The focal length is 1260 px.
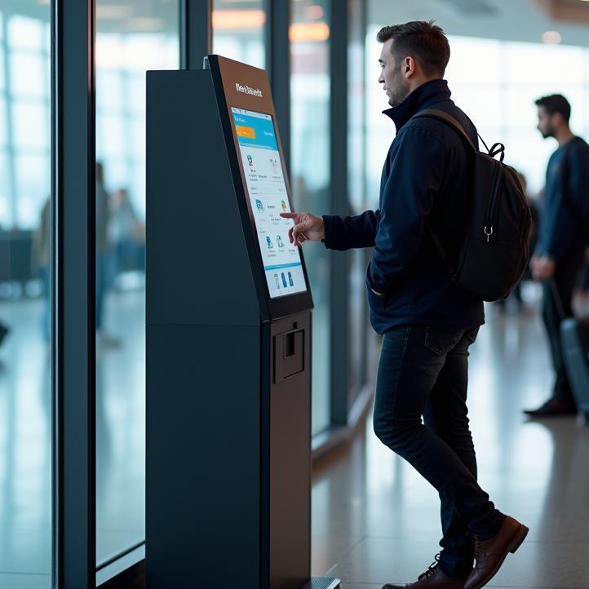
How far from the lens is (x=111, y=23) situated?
20.2 feet

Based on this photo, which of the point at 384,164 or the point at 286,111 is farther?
the point at 286,111

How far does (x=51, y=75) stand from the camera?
3.47 meters

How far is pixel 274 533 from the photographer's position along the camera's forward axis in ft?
11.3

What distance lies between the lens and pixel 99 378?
8.60 meters

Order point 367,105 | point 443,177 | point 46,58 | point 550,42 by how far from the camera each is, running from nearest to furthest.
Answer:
point 443,177 → point 46,58 → point 367,105 → point 550,42

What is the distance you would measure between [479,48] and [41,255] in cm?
2119

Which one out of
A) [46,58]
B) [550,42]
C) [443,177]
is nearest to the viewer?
[443,177]

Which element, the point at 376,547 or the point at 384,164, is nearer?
the point at 384,164

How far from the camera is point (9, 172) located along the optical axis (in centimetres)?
443

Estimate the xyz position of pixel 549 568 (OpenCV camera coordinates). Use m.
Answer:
(0.83, 0.89, 4.09)

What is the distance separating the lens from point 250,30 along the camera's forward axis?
5527 mm

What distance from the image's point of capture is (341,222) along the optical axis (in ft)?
11.7

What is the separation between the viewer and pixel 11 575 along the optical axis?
12.2ft

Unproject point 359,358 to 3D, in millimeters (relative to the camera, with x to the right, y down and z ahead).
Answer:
(418, 412, 8101)

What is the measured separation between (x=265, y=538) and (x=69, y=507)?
22.4 inches

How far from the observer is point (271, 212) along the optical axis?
356cm

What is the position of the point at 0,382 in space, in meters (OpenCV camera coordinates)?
(-1.49, 0.44, 6.42)

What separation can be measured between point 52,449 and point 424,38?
156 centimetres

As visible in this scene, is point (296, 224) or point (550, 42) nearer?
point (296, 224)

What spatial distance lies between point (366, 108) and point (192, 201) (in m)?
5.92

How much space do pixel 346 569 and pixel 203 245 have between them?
1.29 metres

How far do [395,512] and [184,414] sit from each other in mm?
1693
